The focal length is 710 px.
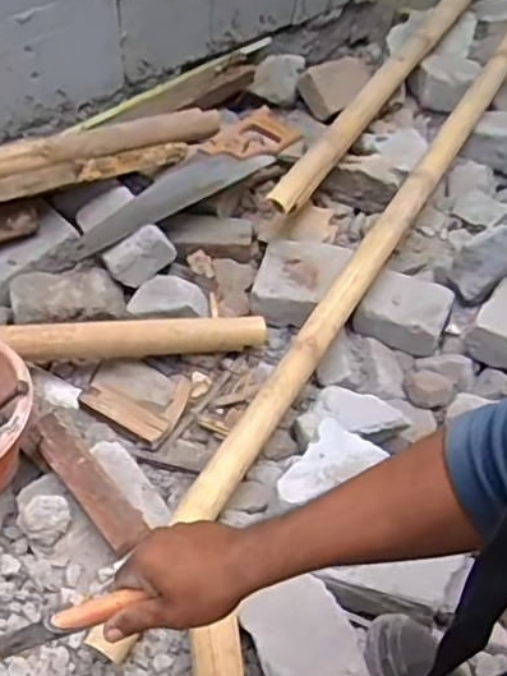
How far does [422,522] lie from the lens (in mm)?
495

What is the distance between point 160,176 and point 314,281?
1.112 ft

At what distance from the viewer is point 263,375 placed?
120.4cm

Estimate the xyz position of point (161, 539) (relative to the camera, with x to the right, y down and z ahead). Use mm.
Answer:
(-77, 168, 564)

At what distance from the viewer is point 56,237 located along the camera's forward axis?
1290mm

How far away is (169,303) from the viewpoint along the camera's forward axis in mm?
1252

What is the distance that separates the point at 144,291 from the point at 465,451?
0.850 meters

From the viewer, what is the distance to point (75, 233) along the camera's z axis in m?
1.300

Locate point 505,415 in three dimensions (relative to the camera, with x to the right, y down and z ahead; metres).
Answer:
(0.170, 0.056, 0.496)

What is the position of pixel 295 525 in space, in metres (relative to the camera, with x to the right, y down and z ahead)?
(0.031, 0.141, 0.516)

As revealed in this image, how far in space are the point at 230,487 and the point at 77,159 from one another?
0.676m

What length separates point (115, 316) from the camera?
1.250 metres

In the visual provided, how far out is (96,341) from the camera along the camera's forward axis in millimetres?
1135

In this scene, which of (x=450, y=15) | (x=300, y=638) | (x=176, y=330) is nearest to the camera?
(x=300, y=638)

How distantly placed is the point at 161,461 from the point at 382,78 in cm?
87.0

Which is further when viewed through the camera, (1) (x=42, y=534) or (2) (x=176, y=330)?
(2) (x=176, y=330)

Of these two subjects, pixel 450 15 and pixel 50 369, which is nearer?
pixel 50 369

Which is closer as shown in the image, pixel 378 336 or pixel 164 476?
pixel 164 476

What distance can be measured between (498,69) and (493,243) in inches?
19.88

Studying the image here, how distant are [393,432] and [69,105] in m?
0.881

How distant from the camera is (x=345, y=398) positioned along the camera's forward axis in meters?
1.089

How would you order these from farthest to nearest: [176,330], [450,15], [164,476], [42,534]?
[450,15] → [176,330] → [164,476] → [42,534]

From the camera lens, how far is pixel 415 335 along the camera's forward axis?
4.082 ft
